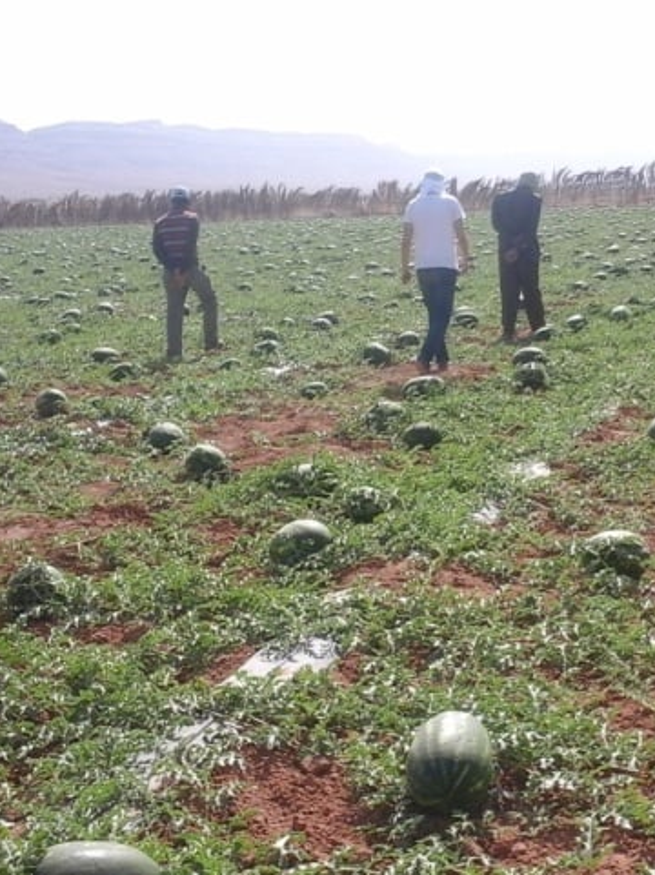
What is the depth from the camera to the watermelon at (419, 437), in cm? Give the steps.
Opposite edges: (401, 435), (443, 437)
Real size across the view ≈ 37.1 cm
Size in pixels = √((443 - 401)² + (437 - 435)²) = 42 px
Focal length ≈ 1060 px
Distance = focal length × real size / size in pixels = 1060 × 37.1 / 42 = 936.3 cm
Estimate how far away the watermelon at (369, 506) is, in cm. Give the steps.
Opposite edges: (342, 503), (390, 503)
Real size across the view ≈ 33.2 cm
Size in pixels = 390 - 342 = 48 px
Distance = focal length × real size / size in pixels = 1060 × 33.2 / 48 = 733.2 cm
